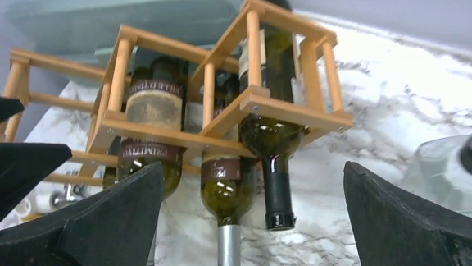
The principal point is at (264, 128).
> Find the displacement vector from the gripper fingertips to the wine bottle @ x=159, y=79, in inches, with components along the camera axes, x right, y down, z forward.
(-4.9, -3.2, 9.9)
